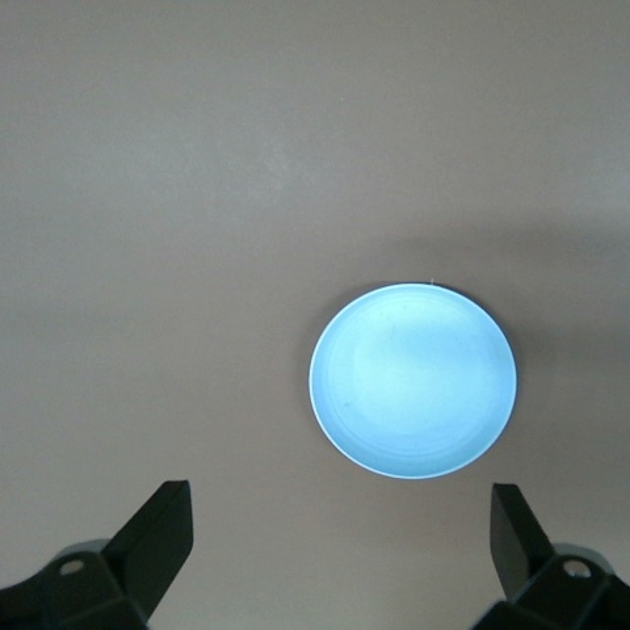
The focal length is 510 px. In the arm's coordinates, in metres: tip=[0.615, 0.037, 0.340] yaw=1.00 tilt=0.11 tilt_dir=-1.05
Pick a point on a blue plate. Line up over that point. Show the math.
Blue plate: pixel (414, 374)
Going straight down, the gripper lands at: (380, 320)
Gap right in the picture ≈ 0.033 m
Gap up in the picture ≈ -0.056 m
Picture right, in the arm's axes = (cos(yaw), sin(yaw)) = (cos(1.00), sin(1.00)) = (0.540, 0.841)
Picture up, in the arm's axes = (-sin(yaw), cos(yaw)) = (-0.841, 0.540)
Move = gap right × picture right + gap up × picture up = 0.033 × (0.540, 0.841) + (-0.056) × (-0.841, 0.540) = (0.065, -0.002) m
New position = tip + move = (0.615, 0.037) + (0.065, -0.002) = (0.680, 0.035) m
Distance to move = √(0.065² + (-0.002)²) = 0.065 m
Lined up already (within 0.02 m)? 0.065 ≥ 0.02, so no
